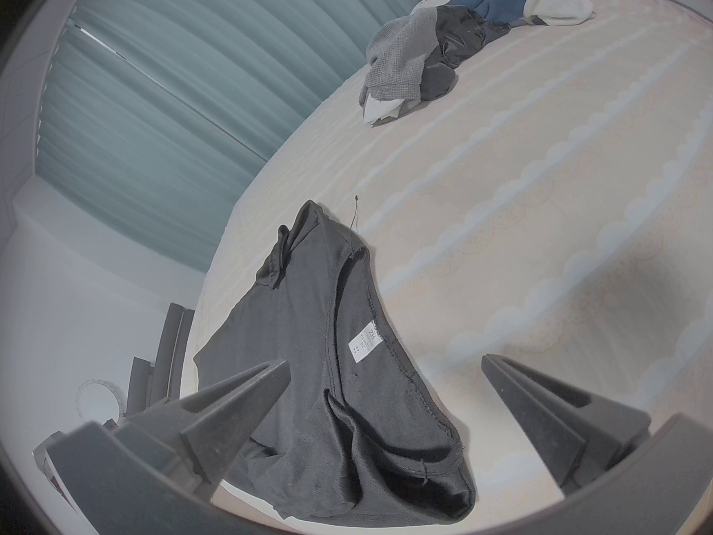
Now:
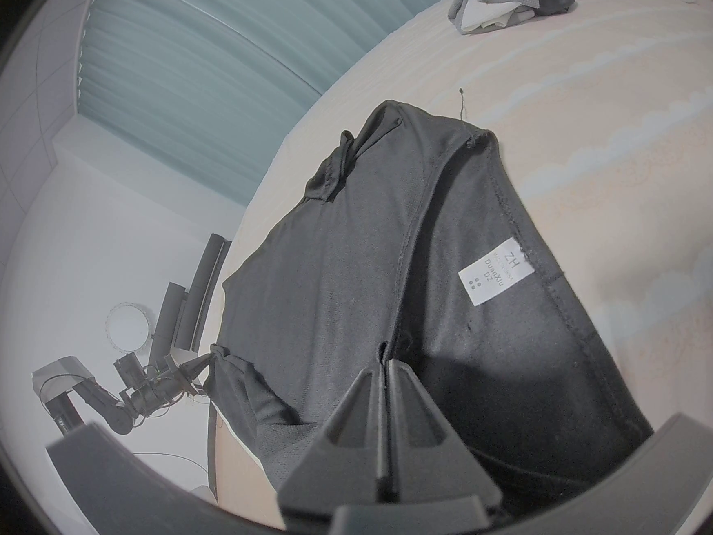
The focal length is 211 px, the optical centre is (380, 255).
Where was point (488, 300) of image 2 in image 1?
[363, 358]
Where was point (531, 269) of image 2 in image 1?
[381, 339]
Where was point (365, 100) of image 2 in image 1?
[298, 187]
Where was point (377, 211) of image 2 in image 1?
[306, 300]
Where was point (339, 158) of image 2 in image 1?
[278, 254]
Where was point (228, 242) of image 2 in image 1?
[188, 312]
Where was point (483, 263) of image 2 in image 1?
[359, 337]
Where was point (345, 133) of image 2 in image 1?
[282, 229]
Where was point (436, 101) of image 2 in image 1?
[343, 203]
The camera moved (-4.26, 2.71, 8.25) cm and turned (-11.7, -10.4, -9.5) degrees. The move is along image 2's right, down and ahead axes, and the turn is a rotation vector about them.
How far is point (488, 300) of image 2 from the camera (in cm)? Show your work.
Match in image 1: (363, 358)
Lens distortion: too large to triangulate
Depth by eye ~ 8.9 cm
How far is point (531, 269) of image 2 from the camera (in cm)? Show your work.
Match in image 1: (381, 339)
Lens distortion: too large to triangulate
Depth by eye ~ 8.0 cm
